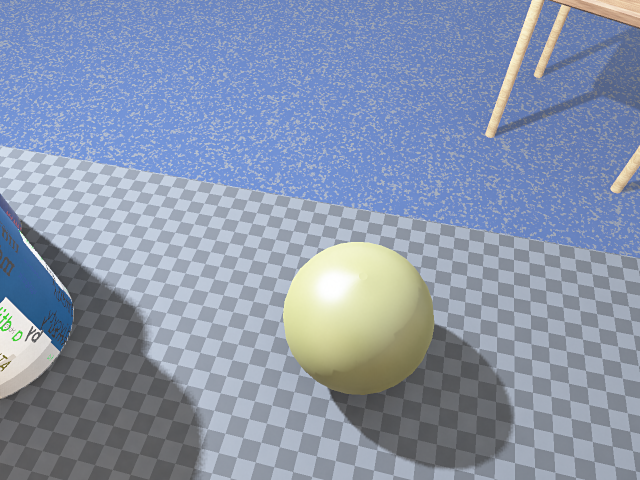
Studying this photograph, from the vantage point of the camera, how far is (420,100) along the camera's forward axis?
1602mm

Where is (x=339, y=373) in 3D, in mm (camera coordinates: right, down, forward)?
(8, 53, 193)

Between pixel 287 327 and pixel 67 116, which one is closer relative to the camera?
pixel 287 327

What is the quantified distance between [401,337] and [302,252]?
4.14 inches

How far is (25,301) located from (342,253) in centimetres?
13.7

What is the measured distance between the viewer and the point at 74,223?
0.294 m

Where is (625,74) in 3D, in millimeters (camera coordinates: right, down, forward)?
(1054, -571, 1687)

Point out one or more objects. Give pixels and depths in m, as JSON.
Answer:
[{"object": "ball", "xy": [358, 318], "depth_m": 0.186}]

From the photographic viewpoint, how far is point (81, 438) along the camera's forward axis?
22.0 centimetres

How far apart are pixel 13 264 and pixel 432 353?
193mm

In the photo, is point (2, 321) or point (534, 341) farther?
point (534, 341)

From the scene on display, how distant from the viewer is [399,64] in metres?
1.723

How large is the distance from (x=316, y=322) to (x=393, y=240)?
11.0 cm

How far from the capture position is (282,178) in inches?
54.80

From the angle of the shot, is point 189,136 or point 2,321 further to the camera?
point 189,136

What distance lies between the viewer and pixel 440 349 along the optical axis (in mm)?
245

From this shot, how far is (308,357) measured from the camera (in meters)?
0.198

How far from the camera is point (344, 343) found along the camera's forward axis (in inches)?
7.36
